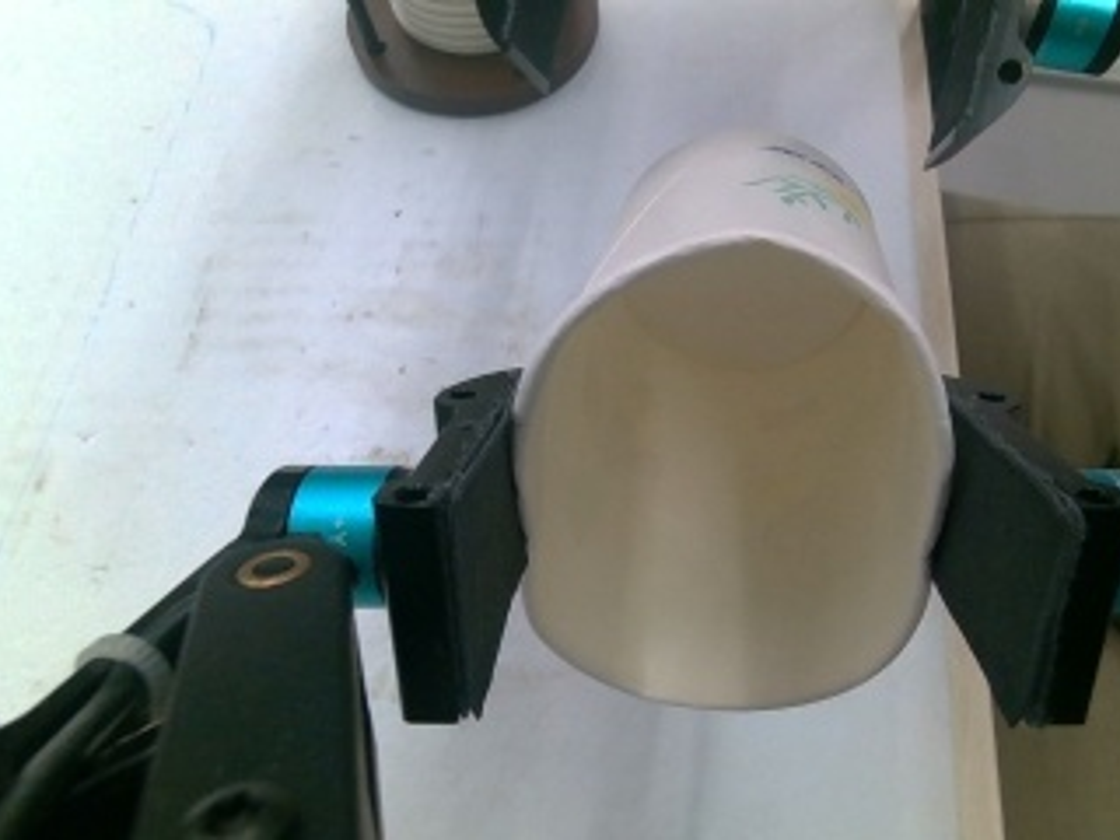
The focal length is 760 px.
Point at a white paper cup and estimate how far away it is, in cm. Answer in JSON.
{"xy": [736, 418], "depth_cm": 15.4}
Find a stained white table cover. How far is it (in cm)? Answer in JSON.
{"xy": [232, 253], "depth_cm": 28.7}
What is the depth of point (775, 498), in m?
0.136
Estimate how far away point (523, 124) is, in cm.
31.2
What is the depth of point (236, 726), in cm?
5.4
